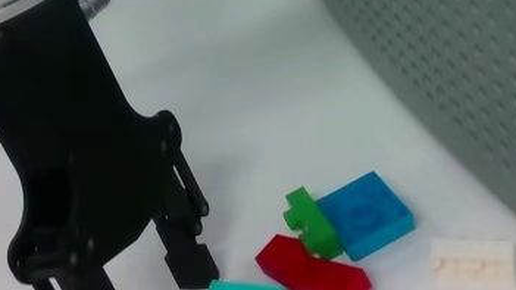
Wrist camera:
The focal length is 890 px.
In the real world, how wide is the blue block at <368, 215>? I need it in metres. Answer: 0.029 m
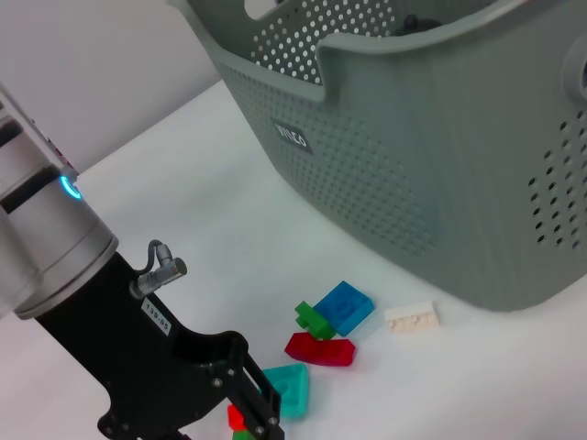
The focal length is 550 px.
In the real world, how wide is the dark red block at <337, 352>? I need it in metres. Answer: 0.016 m
